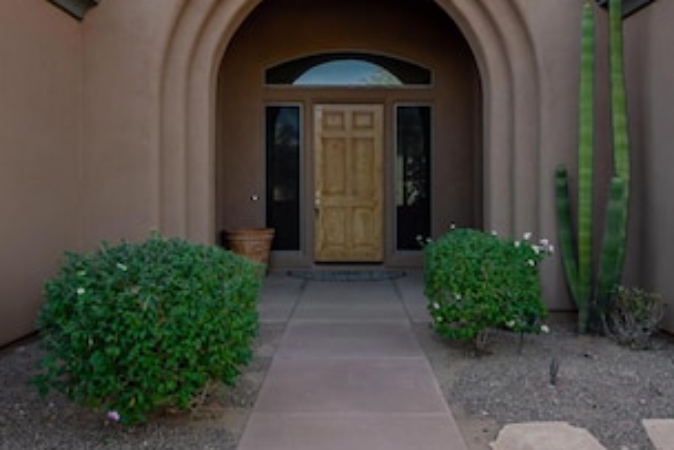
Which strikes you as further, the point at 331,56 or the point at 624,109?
the point at 331,56

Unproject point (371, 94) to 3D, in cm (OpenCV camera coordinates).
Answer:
(53, -201, 1105)

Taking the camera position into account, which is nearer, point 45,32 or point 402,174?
point 45,32

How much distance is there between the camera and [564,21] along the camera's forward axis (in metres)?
7.49

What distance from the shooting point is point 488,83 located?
8.10 metres

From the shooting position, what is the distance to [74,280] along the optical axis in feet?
13.4

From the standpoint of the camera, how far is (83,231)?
768 cm

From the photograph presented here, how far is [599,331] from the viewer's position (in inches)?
270

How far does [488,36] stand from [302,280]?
14.3 feet

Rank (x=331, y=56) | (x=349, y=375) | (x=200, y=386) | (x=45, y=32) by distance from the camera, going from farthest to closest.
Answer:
1. (x=331, y=56)
2. (x=45, y=32)
3. (x=349, y=375)
4. (x=200, y=386)

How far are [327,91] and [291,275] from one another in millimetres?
2844

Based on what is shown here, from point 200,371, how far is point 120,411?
48 centimetres

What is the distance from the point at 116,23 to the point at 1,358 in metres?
3.64

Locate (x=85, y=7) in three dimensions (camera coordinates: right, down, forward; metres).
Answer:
(-2.59, -2.25, 7.44)

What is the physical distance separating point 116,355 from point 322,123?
7.57m

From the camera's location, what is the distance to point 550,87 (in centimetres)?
753

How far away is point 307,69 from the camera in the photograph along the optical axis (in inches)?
439

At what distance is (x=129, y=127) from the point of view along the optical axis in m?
7.70

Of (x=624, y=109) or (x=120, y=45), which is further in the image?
(x=120, y=45)

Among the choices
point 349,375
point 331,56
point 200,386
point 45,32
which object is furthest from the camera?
point 331,56

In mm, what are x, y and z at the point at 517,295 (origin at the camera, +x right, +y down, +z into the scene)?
(1434, 555, 5781)

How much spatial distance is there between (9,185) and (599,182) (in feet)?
18.4

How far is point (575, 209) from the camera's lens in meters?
7.37
